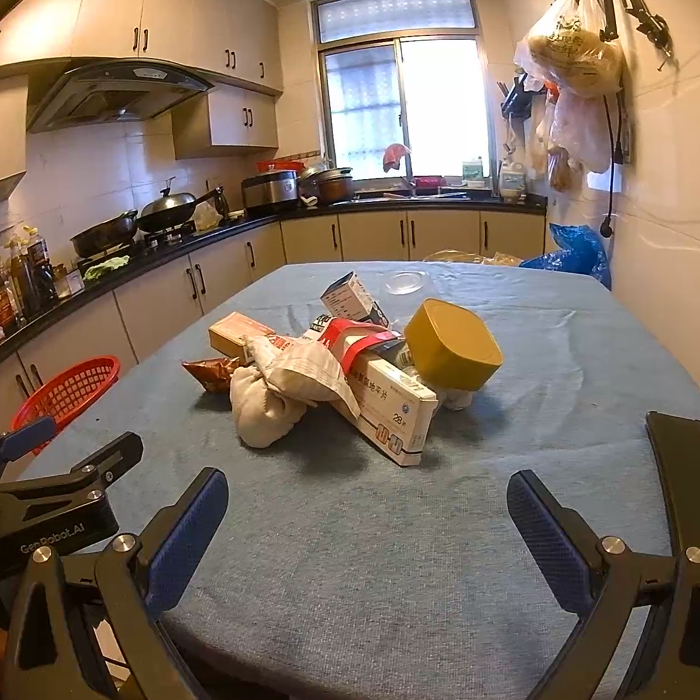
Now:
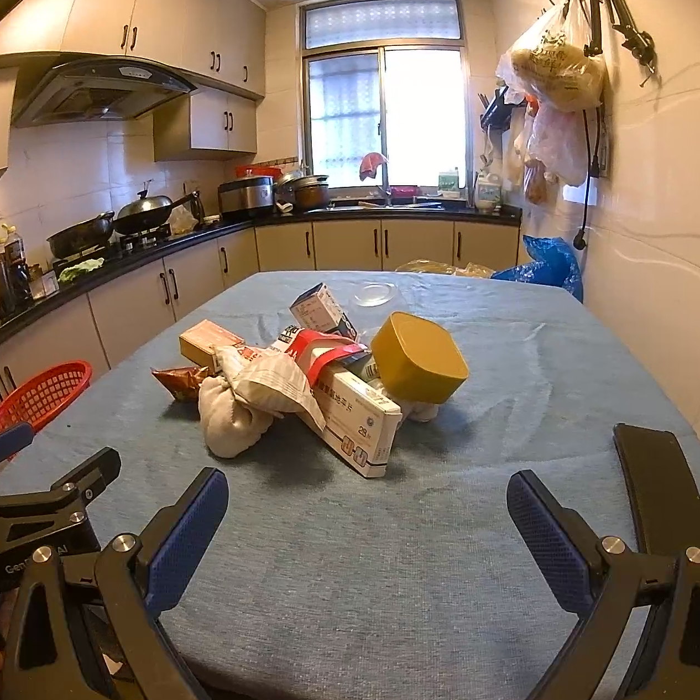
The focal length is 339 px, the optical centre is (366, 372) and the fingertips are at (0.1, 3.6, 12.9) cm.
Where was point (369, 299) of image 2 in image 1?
[399, 288]
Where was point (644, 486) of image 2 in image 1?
[674, 475]
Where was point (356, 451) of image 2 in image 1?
[391, 439]
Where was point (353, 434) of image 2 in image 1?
[388, 421]
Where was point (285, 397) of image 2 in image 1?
[319, 384]
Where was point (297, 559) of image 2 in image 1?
[330, 548]
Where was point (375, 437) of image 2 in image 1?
[410, 424]
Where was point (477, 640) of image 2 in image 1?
[509, 632]
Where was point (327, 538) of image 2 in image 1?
[360, 527]
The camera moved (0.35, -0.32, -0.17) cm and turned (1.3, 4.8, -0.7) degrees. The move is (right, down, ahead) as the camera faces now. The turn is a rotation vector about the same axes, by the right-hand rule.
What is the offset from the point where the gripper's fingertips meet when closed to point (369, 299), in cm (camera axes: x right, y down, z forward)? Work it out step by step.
Match in image 1: (399, 288)
Lens distortion: small
Corrected for the turn = (399, 288) rotated by (-1.3, -4.8, 0.7) degrees = (371, 297)
Parallax in x = 371 - 369 = 2 px, too small to triangulate
Depth by eye ≈ 33.6 cm
Right of the camera = (x - centre x) · depth / focal length = (369 - 366) · 33.6 / 339 = 0.3 cm
Down from the camera = (y - centre y) · depth / focal length = (299 - 372) · 33.6 / 339 = -7.2 cm
Offset = (right, down, depth) - fingertips = (0.3, -7.2, 33.6) - (0.1, 3.6, 12.9) = (0.2, -10.8, 20.7) cm
Would the fingertips close on that exact spot? no
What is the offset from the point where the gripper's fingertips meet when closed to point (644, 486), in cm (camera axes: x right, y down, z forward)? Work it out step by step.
Match in image 1: (674, 475)
Lens distortion: too large to triangulate
Depth by eye ≈ 17.2 cm
Right of the camera ≈ 20.0 cm
Down from the camera ≈ 8.3 cm
Offset = (right, down, depth) - fingertips = (20.0, 8.3, 17.2) - (0.1, 3.6, 12.9) = (19.9, 4.7, 4.3) cm
Would the fingertips close on that exact spot? no
